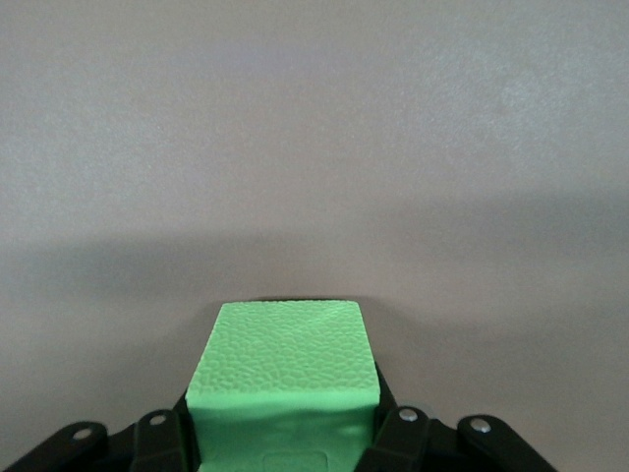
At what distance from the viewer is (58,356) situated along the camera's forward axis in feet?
0.626

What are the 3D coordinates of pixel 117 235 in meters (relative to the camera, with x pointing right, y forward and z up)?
(-0.094, 0.179, 0.001)

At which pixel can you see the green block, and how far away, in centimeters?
(280,365), 12.6 centimeters

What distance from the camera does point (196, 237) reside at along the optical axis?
0.176 meters

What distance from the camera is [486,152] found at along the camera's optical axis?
16.8cm

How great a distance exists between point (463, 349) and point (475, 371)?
1.3 cm

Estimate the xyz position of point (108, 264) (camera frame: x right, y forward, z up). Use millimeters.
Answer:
(-100, 181, -13)

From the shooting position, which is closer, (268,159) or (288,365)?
(288,365)

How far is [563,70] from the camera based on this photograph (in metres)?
0.161

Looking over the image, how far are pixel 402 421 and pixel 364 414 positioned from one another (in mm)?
12

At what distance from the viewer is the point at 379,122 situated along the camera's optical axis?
0.550 feet

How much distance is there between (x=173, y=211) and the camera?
0.175m

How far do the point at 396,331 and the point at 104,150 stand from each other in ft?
0.525

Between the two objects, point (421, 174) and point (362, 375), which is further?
point (421, 174)

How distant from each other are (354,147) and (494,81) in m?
0.067

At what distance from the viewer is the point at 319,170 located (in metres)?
0.170

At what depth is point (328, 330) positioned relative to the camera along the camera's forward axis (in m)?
0.145

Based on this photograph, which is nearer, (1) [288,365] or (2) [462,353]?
(1) [288,365]
